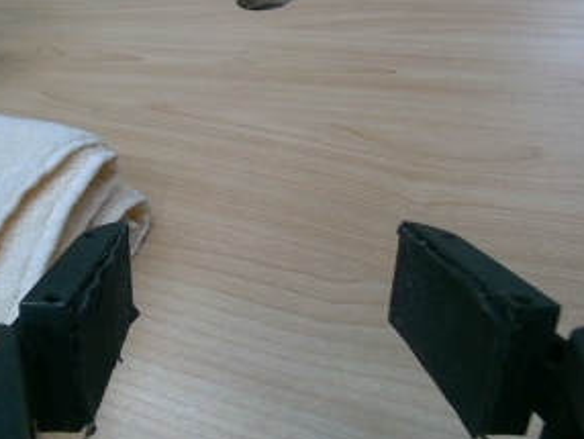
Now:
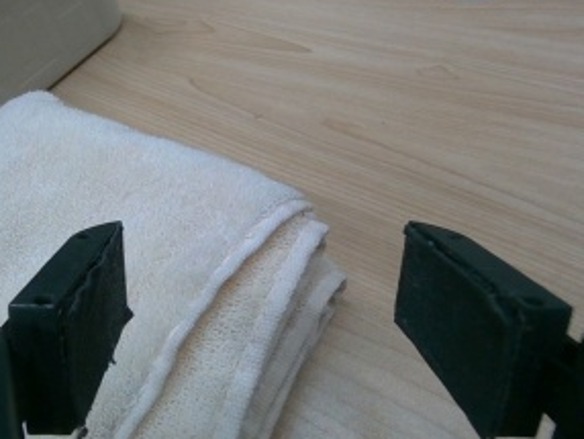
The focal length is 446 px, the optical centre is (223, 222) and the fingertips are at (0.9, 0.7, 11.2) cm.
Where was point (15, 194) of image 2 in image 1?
out of view
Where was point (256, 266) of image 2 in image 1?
[54, 182]
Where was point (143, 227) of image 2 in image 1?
out of view
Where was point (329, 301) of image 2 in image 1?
[130, 215]
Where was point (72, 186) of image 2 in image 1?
out of view
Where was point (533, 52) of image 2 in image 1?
[305, 40]
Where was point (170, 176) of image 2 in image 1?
out of view
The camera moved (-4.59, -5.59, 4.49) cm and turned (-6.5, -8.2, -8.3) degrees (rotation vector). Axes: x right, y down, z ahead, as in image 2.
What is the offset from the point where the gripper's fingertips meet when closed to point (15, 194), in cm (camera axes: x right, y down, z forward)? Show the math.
Match in image 1: out of view, so can't triangulate
Depth ≈ 15.7 cm
Right of the camera = (x - centre x) × depth / focal length = (15 - 223) × 15.7 / 446 = -7.3 cm
Down from the camera = (y - centre y) × depth / focal length = (194 - 222) × 15.7 / 446 = -1.0 cm
From the fingertips = (right, down, depth) - fingertips = (-7.3, -1.0, 15.7) - (0.9, 0.7, 11.2) = (-8.2, -1.7, 4.5) cm
Between the fingers? no
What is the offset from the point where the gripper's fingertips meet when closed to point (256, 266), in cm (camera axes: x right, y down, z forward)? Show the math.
Match in image 1: (54, 182)
Lens distortion: small
With the camera's turn undone = (54, 182) rotated by (6.5, 8.2, 8.3) degrees = (132, 114)
Disparity in y = 114 - 266 = -152 px
Pixels from centre = 114 - 222 = -108 px
Depth = (focal length × move down - pixels from centre × move ahead) / disparity = (446 × (-5.59) - (-108) × 4.49) / (-152) = (-2493.14 - (-484.92)) / (-152) = -2008.22 / (-152) = 13.2 cm
Right of the camera = (x - centre x) × depth / focal length = (256 - 223) × 13.2 / 446 = 1.0 cm
Down from the camera = (y - centre y) × depth / focal length = (266 - 222) × 13.2 / 446 = 1.3 cm
From the fingertips = (right, down, depth) - fingertips = (1.0, 1.3, 13.2) - (0.9, 0.7, 11.2) = (0.1, 0.6, 2.0) cm
Between the fingers? no
